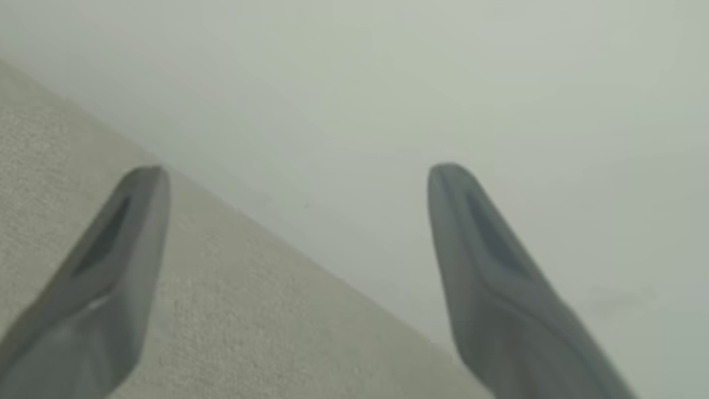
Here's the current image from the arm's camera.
Weighing pixel (388, 282) against pixel (54, 192) for camera distance, the nearer is pixel (54, 192).
A straight line from pixel (395, 49) to pixel (10, 96) would be 351mm long.
Pixel (58, 371) and pixel (313, 211) are 640mm apart.
The estimated depth of pixel (313, 211) from the camera is 712mm.
When pixel (395, 49) and pixel (58, 371) are compared by camera distance, the farther is pixel (395, 49).
Straight-line distance, pixel (54, 192) to pixel (388, 282): 505mm.
The distance from the camera to pixel (113, 226) is 91mm.
The distance from the camera to pixel (10, 96) is 380mm.
